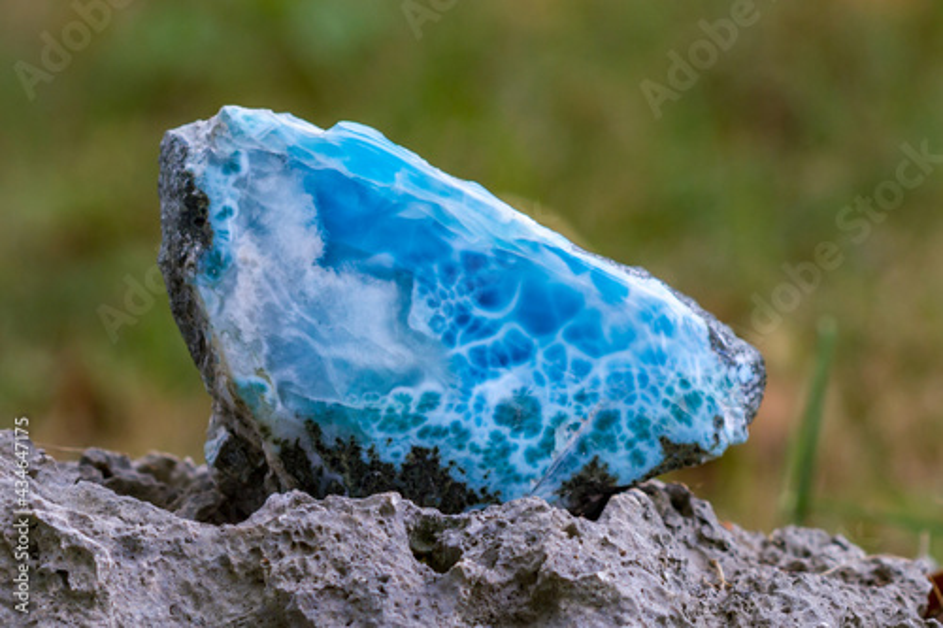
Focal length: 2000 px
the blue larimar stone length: 7.6 cm
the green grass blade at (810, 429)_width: 0.4 cm
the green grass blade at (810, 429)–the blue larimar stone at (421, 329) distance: 12.6 cm
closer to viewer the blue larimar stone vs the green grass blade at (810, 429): the blue larimar stone
